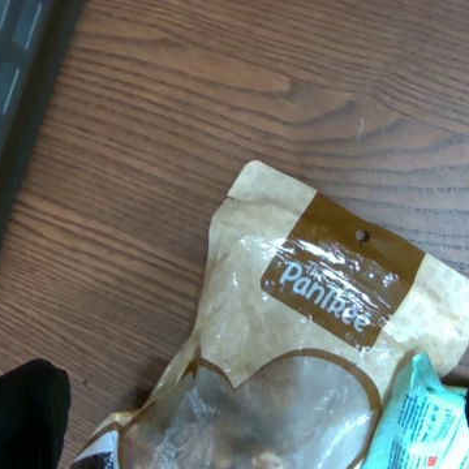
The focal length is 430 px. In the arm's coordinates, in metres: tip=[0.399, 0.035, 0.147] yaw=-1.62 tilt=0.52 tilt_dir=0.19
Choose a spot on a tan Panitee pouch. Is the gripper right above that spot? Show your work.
Tan Panitee pouch: pixel (330, 300)
Going straight down, the gripper lands at: (293, 310)
Error right in the image ≈ 0.020 m
Error up in the image ≈ 0.005 m
Image right, in the arm's axes = (cos(yaw), sin(yaw)) = (cos(-1.62), sin(-1.62)) = (-0.049, -0.999)
Image up, in the arm's axes = (-sin(yaw), cos(yaw)) = (0.999, -0.049)
Move = error right × image right + error up × image up = 0.020 × (-0.049, -0.999) + 0.005 × (0.999, -0.049) = (0.004, -0.020) m
Target = tip + move = (0.399, 0.035) + (0.004, -0.020) = (0.403, 0.015) m
Length of the move = √(0.004² + (-0.020)²) = 0.02040 m
Lined up (within 0.02 m)? 0.02040 ≥ 0.02, so no
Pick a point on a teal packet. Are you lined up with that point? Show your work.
Teal packet: pixel (422, 438)
Going straight down, the gripper lands at: (293, 310)
Error right in the image ≈ 0.064 m
Error up in the image ≈ -0.060 m
Image right, in the arm's axes = (cos(yaw), sin(yaw)) = (cos(-1.62), sin(-1.62)) = (-0.049, -0.999)
Image up, in the arm's axes = (-sin(yaw), cos(yaw)) = (0.999, -0.049)
Move = error right × image right + error up × image up = 0.064 × (-0.049, -0.999) + (-0.060) × (0.999, -0.049) = (-0.063, -0.061) m
Target = tip + move = (0.399, 0.035) + (-0.063, -0.061) = (0.336, -0.026) m
Length of the move = √((-0.063)² + (-0.061)²) = 0.088 m
Lined up (within 0.02 m)? 0.088 ≥ 0.02, so no
